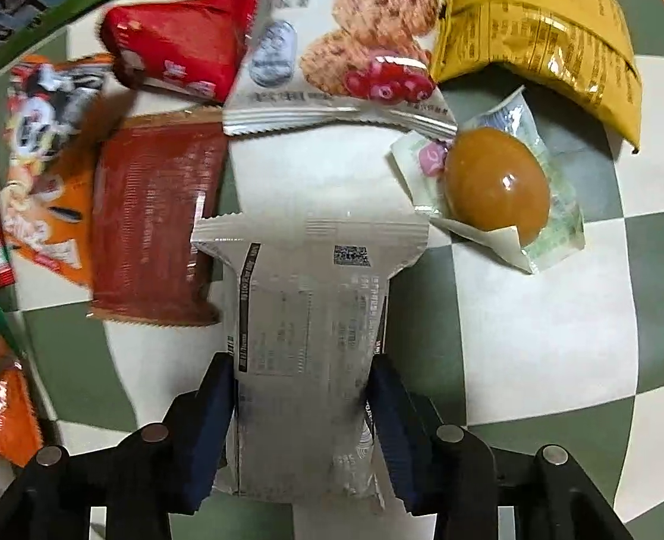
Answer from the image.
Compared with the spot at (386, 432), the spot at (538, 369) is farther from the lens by 3.5 centimeters.
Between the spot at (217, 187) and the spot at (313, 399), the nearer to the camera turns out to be the spot at (313, 399).
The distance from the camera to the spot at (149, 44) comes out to 9.9 centimeters.
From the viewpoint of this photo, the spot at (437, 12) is 10.6 centimeters away.
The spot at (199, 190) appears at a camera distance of 12.3 centimeters.
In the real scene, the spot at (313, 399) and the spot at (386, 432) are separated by 2.6 centimeters, point to point.
